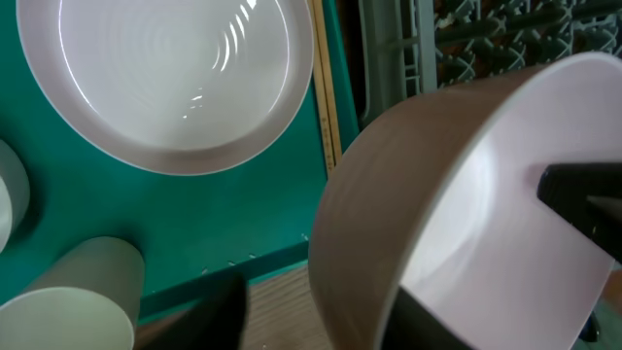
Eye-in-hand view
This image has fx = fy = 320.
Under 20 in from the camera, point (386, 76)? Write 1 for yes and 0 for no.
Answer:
1
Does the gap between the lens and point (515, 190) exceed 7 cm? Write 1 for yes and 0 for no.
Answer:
1
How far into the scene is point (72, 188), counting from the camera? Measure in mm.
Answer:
around 238 mm
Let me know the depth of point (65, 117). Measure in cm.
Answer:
around 20.6 cm
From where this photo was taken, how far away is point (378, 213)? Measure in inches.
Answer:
around 2.9 in
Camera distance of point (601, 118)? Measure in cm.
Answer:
around 10.5 cm
